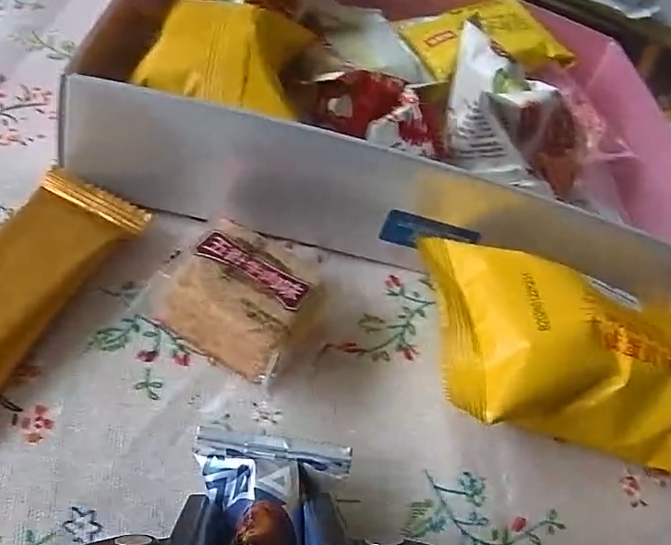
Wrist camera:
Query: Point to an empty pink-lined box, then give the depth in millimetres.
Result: Not in frame.
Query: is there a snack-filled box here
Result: Yes.
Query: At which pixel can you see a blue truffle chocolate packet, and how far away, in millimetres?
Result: x=260, y=539, 118 millimetres
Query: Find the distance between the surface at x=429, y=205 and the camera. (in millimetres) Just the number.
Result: 214
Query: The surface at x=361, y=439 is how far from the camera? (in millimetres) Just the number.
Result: 186
